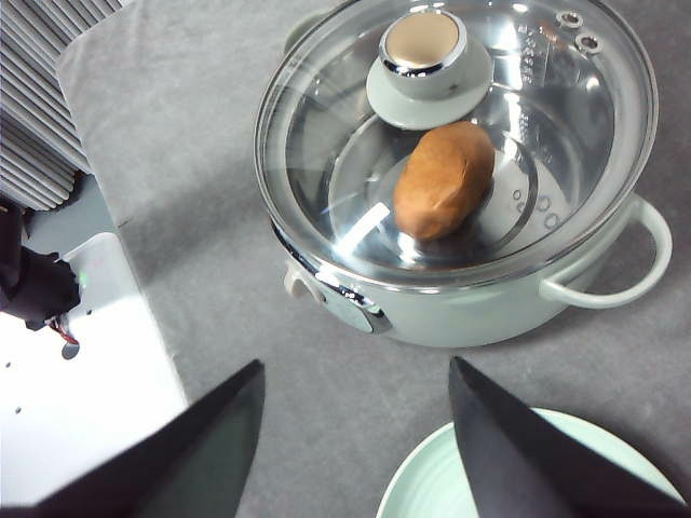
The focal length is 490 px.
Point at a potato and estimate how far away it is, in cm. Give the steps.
Pixel: (444, 180)
Edge pixels: (416, 239), (473, 124)
Apparent span = sqrt((473 - 416)^2 + (239 - 124)^2) = 128 px
True span: about 9.0 cm
Distance from the camera = focal length * true span / apparent span = 490 * 9.0 / 128 = 34.5 cm
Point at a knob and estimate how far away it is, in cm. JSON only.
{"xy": [423, 45], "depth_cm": 25.2}
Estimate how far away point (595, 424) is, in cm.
33.6
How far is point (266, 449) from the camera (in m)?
0.384
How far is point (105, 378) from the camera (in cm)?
44.3
